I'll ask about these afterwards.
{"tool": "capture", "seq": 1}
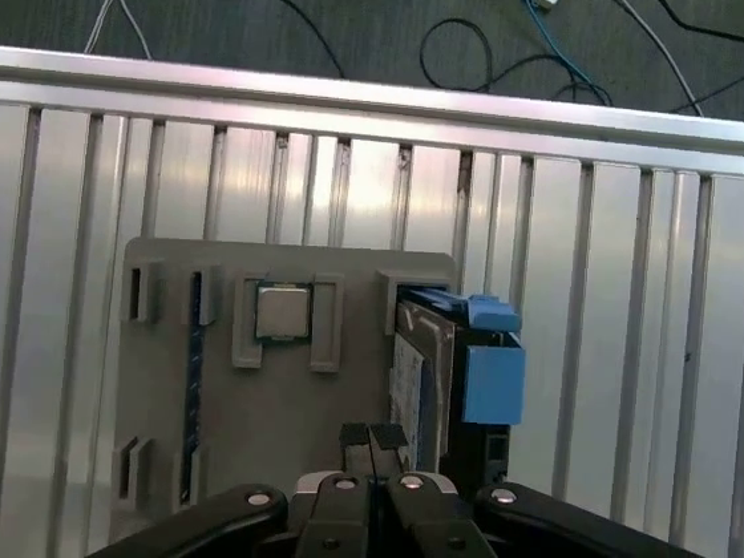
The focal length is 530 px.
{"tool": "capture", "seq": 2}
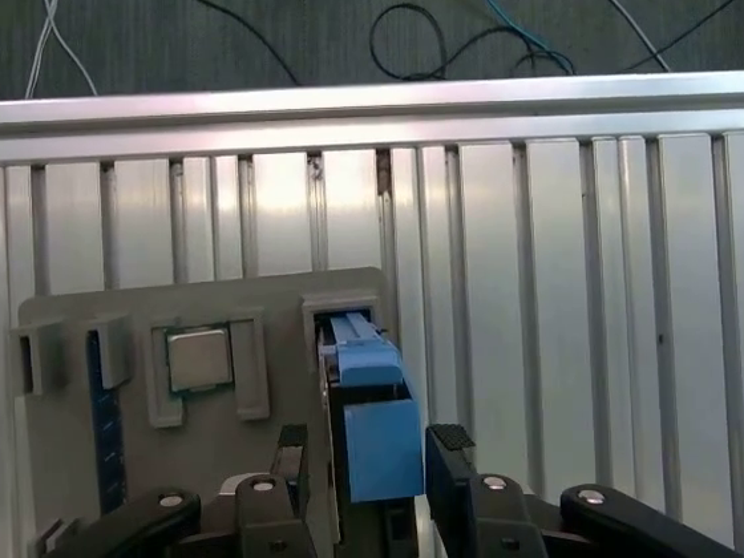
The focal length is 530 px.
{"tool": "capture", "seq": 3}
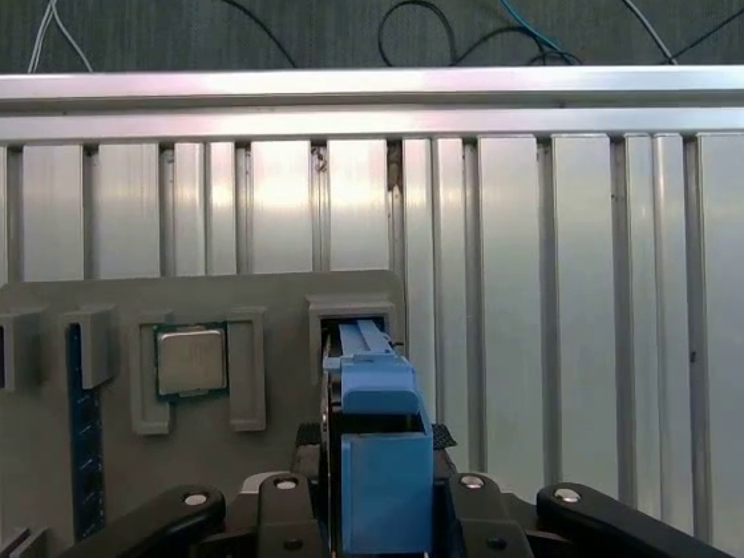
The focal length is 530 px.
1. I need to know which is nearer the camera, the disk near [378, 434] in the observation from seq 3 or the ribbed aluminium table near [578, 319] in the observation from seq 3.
The disk
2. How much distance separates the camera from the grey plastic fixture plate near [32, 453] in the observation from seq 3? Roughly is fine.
0.26 m
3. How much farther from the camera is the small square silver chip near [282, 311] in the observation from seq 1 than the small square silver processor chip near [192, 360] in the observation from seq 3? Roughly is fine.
0.06 m
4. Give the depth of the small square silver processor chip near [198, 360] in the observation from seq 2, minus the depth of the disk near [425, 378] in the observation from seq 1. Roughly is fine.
0.07 m
